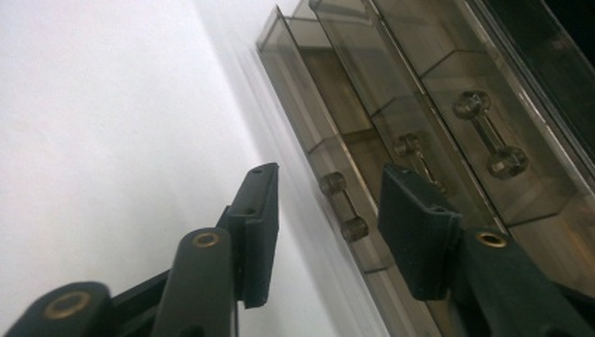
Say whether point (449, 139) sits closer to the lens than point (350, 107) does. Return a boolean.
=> true
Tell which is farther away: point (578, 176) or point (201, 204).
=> Point (201, 204) is farther.
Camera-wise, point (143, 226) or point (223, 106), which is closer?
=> It looks like point (143, 226) is nearer.
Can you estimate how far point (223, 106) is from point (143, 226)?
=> I'd say 74 millimeters.
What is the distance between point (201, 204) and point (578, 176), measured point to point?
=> Approximately 141 millimeters.
